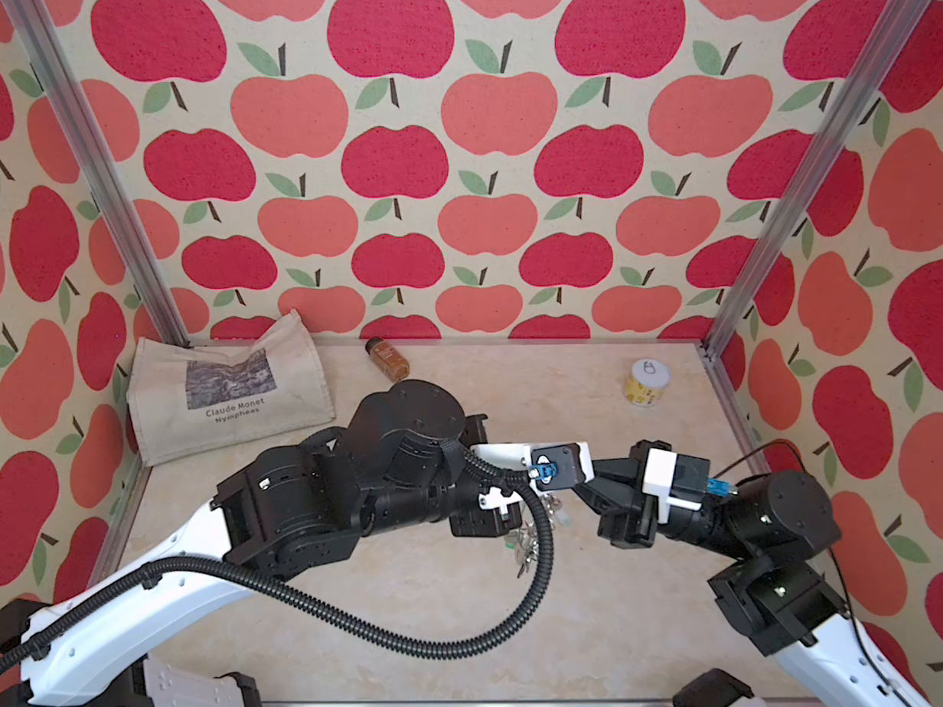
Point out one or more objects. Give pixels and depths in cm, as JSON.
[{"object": "beige printed tote bag", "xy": [184, 402], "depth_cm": 103.6}]
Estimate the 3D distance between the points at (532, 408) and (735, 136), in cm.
58.2
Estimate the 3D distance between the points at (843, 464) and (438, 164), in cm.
82.9
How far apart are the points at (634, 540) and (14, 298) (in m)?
0.84
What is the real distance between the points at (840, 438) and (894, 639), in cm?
29.6
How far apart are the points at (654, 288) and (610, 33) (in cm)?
50.9
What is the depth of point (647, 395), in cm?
109.0
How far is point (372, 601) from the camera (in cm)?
88.3
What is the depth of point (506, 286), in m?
1.18
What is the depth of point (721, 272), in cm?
114.2
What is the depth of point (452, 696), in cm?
78.4
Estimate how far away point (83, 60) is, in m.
0.85
